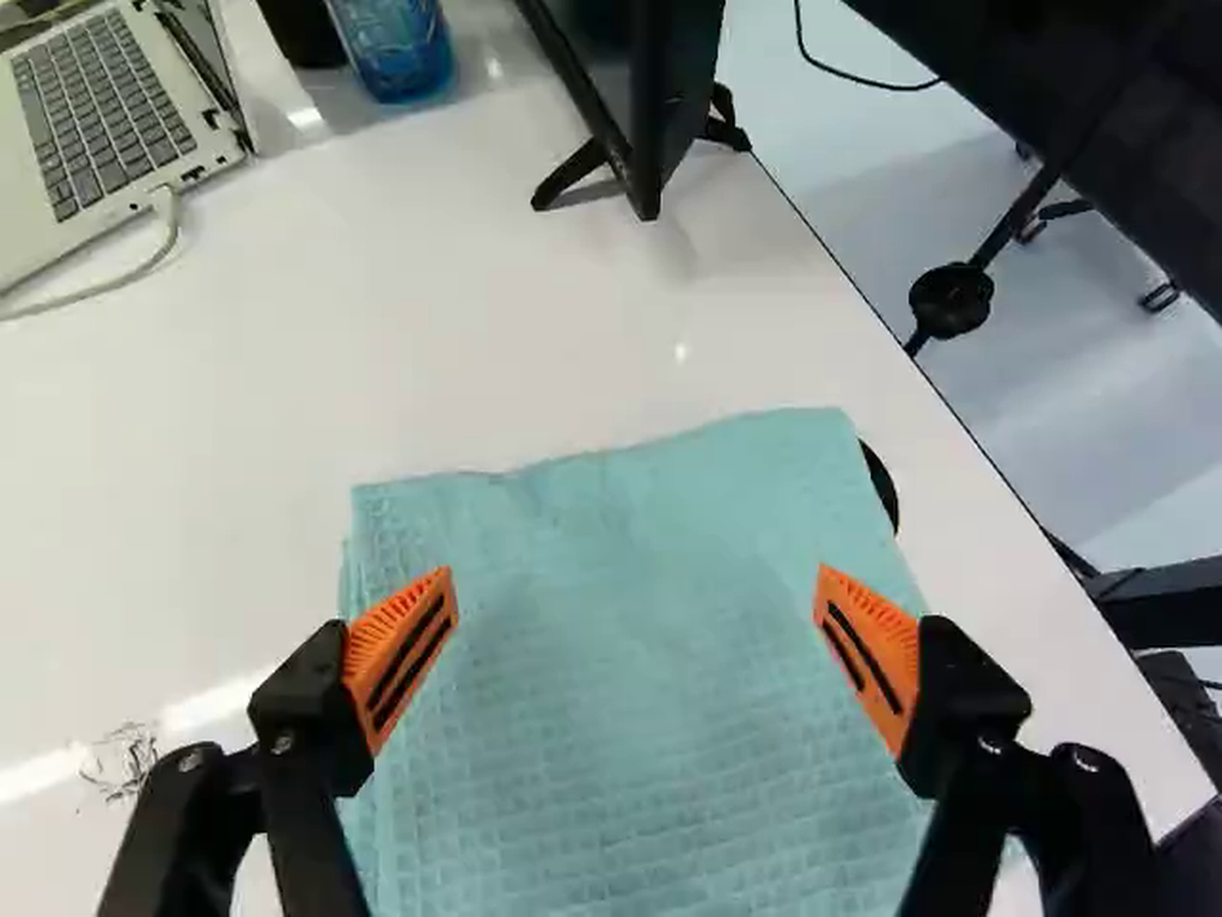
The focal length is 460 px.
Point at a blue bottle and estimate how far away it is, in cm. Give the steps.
Pixel: (392, 44)
Opposite edges: (346, 52), (451, 52)
Size in pixels = 451 - 346 = 105 px
Actual size ≈ 7.1 cm
Depth = focal length * actual size / size in pixels = 460 * 7.1 / 105 = 31.1 cm
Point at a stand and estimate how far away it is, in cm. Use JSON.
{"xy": [642, 98], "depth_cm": 18.7}
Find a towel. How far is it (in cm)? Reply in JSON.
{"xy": [642, 669], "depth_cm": 18.9}
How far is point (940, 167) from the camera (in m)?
1.400
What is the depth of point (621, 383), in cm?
24.9
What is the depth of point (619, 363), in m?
0.253
